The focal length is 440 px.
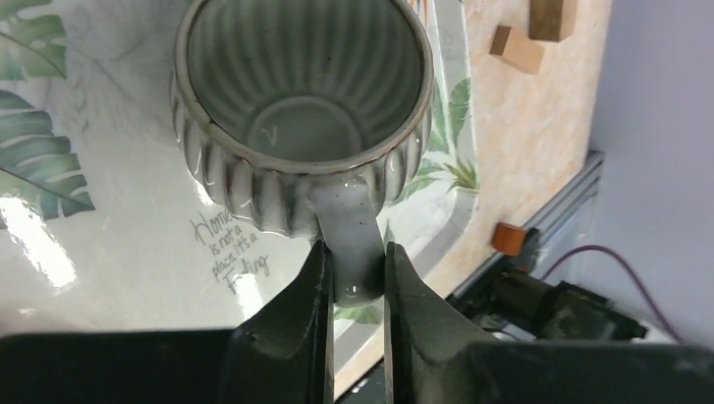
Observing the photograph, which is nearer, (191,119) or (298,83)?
(191,119)

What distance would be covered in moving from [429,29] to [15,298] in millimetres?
274

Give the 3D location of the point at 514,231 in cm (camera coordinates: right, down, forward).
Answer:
(17.3, 3.2, 48.0)

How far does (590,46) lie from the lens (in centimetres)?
51.6

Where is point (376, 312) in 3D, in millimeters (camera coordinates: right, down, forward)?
(16, 90, 357)

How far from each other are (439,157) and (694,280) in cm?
57.5

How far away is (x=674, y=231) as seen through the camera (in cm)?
65.9

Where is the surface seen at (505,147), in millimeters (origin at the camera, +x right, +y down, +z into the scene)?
(153, -57, 451)

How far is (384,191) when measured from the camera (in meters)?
0.15

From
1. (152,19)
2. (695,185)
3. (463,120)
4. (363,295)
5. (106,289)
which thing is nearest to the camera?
(363,295)

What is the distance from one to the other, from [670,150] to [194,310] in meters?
0.66

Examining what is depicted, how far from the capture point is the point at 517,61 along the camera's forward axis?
0.39m

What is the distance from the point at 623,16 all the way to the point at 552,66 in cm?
19.9

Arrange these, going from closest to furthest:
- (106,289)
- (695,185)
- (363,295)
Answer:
(363,295) → (106,289) → (695,185)

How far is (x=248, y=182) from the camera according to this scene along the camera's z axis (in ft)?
0.45

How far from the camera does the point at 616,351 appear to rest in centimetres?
3.3

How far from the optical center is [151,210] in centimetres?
20.3

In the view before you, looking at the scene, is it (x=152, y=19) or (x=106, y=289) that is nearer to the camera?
(x=152, y=19)

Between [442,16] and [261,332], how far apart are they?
280mm

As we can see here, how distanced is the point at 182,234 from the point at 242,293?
58mm

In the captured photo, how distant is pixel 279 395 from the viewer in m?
0.06

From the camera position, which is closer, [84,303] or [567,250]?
[84,303]

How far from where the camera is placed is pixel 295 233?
151 millimetres
